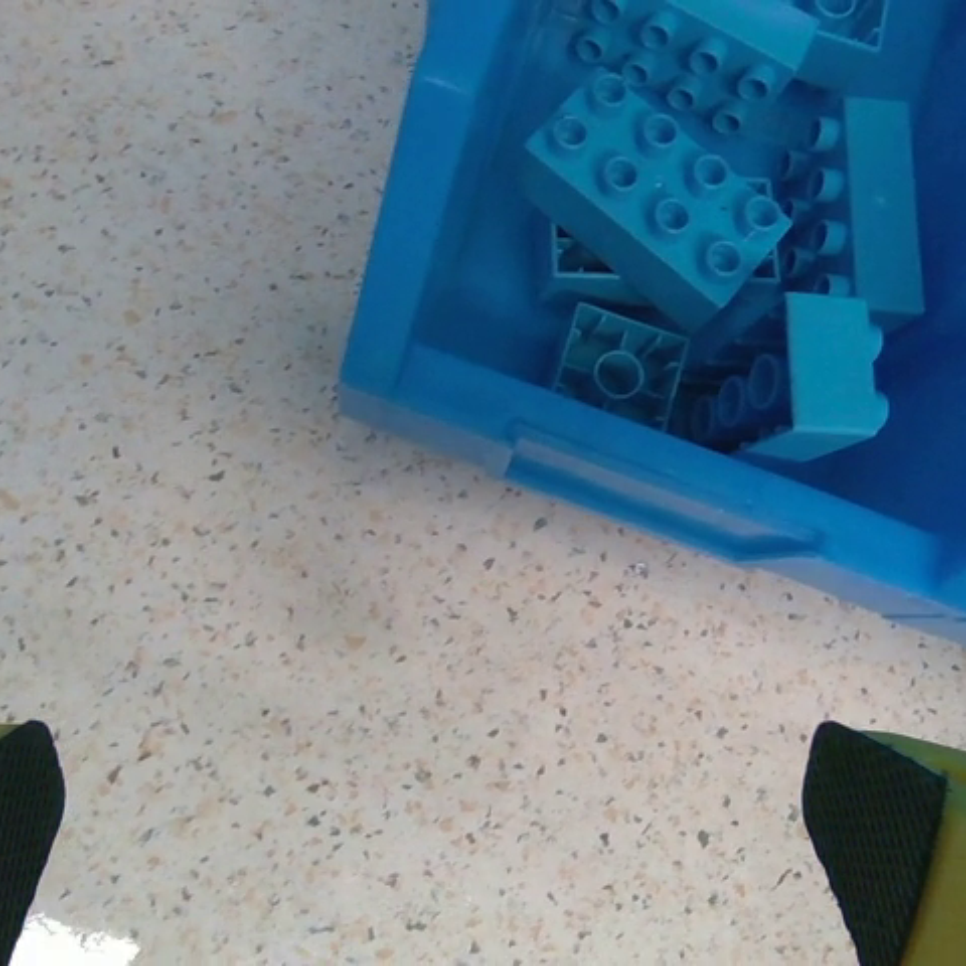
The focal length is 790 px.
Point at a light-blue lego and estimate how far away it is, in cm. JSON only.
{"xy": [653, 202], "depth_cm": 19.2}
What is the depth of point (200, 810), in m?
0.202
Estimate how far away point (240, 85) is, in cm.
23.9
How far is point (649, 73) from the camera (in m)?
0.234
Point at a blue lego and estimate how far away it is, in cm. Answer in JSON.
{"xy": [850, 172], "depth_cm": 21.6}
